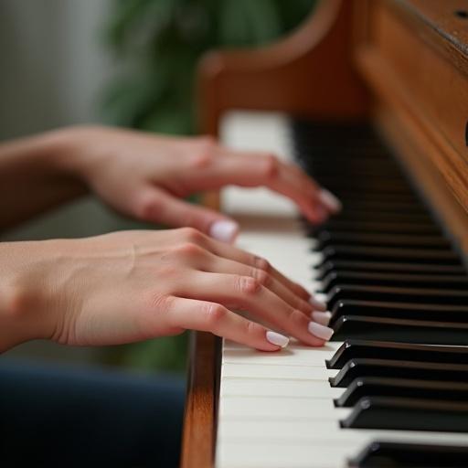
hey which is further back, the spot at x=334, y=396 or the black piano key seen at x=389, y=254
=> The black piano key seen at x=389, y=254
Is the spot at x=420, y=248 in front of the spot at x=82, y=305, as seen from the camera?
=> No
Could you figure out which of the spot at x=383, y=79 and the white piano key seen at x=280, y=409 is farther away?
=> The spot at x=383, y=79
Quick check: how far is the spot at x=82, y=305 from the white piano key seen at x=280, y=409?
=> 113 mm
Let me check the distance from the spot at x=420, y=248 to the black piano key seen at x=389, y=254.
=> 24 mm
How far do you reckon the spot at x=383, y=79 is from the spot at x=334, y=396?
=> 341 mm
